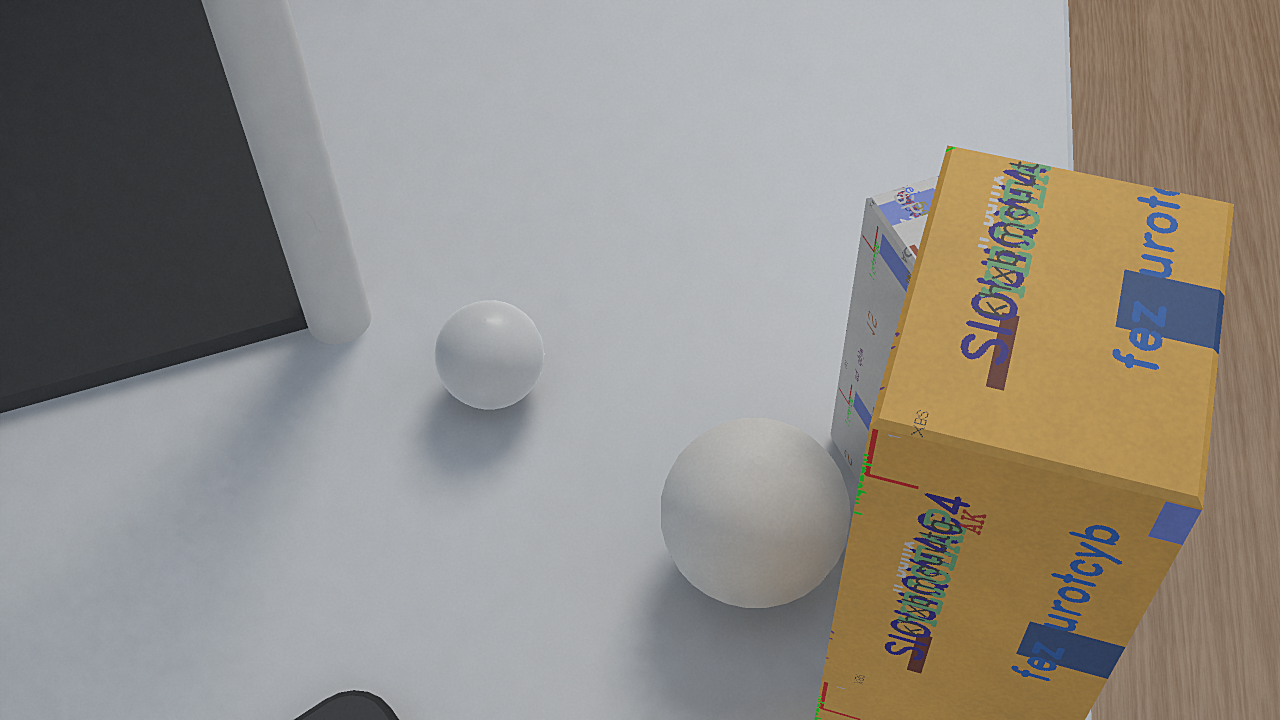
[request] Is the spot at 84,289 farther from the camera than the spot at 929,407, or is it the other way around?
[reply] the spot at 84,289
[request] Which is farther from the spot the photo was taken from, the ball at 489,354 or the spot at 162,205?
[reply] the spot at 162,205
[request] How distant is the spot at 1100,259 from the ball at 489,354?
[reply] 20.1 centimeters
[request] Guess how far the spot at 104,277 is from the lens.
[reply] 39.1 centimeters
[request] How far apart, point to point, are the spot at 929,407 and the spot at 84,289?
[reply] 29.6 centimeters
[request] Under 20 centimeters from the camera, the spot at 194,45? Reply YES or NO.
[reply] NO
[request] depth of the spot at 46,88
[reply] 43.8 centimeters
